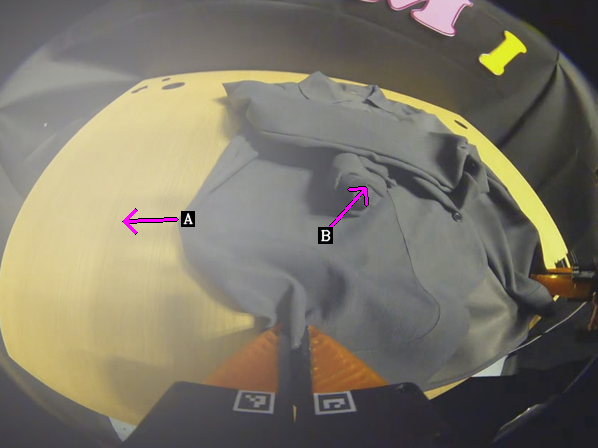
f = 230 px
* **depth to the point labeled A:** 0.169 meters.
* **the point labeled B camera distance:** 0.187 meters.
